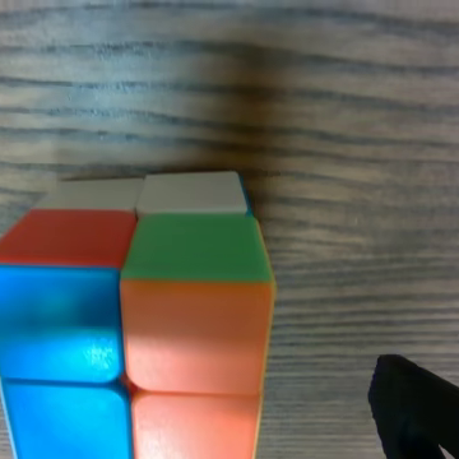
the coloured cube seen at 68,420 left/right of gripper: left
